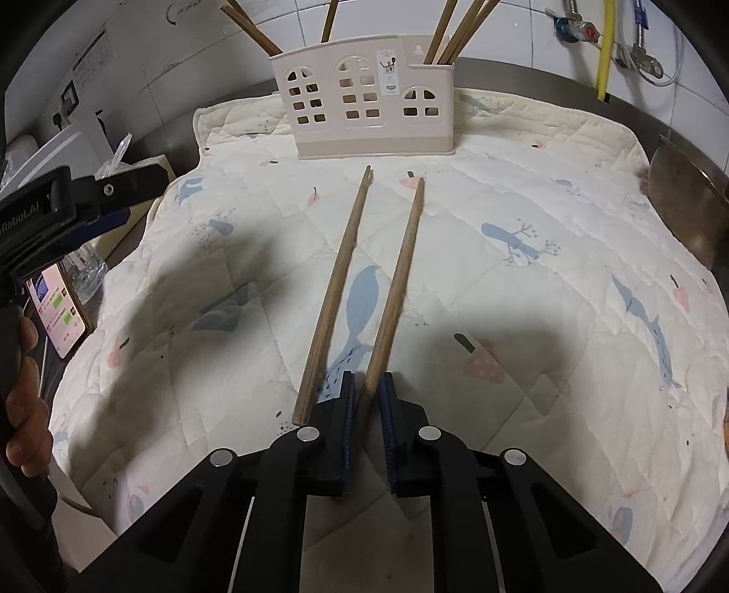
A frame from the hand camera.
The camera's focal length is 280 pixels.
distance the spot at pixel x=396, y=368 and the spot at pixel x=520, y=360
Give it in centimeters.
The distance from the spot at pixel x=396, y=368 to the spot at pixel x=520, y=360 is 6.3 centimeters.
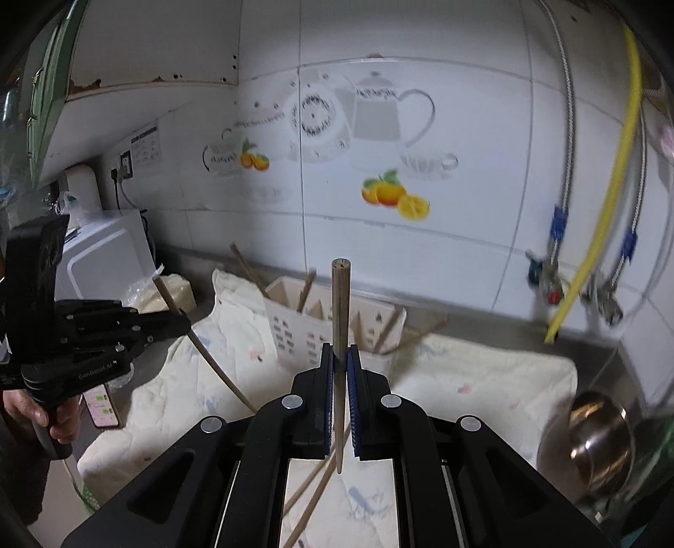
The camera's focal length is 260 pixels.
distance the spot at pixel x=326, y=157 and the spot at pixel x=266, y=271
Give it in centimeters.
The distance from the spot at pixel x=326, y=157 to the spot at pixel x=266, y=271 is 24.0 centimeters.
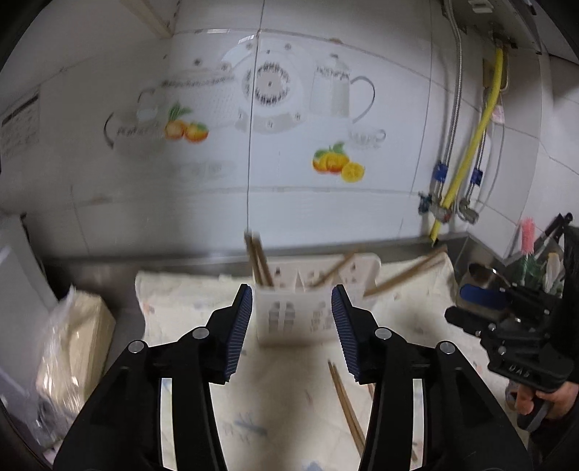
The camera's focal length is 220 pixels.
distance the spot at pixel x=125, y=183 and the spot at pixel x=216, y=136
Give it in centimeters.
The distance from the spot at pixel x=125, y=183 to the spot at pixel x=216, y=136 is 16.5 centimeters.
